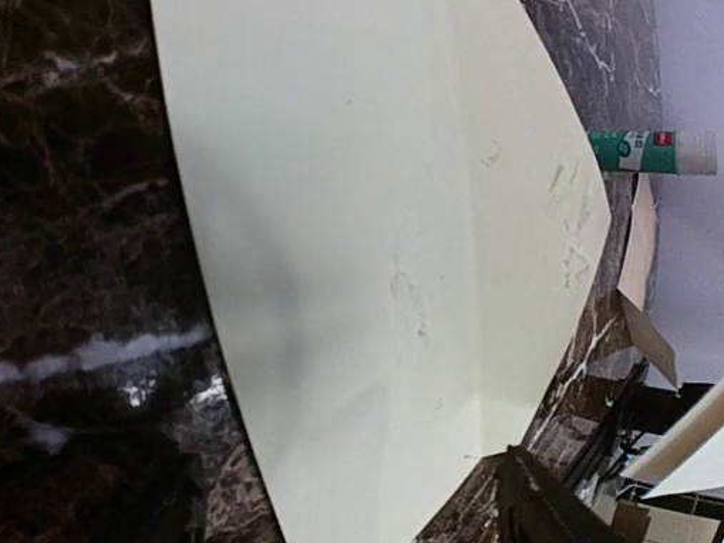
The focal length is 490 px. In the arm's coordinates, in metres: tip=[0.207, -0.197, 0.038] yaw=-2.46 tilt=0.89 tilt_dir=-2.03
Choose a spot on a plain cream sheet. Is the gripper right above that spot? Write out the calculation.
Plain cream sheet: pixel (397, 201)
Going straight down, the gripper lands at: (267, 432)
Offset right in the image ~ 0.051 m
Offset up in the image ~ 0.054 m
Image right, in the arm's axes = (cos(yaw), sin(yaw)) = (cos(-2.46), sin(-2.46)) = (-0.777, -0.630)
Image up, in the arm's axes = (-sin(yaw), cos(yaw)) = (0.630, -0.777)
Move = offset right * image right + offset up * image up = 0.051 * (-0.777, -0.630) + 0.054 * (0.630, -0.777) = (-0.006, -0.074) m
Goal = tip + move = (0.207, -0.197) + (-0.006, -0.074) = (0.201, -0.271) m
Distance to move = sqrt((-0.006)**2 + (-0.074)**2) = 0.074 m
Lined up (within 0.02 m)? 0.074 >= 0.02, so no
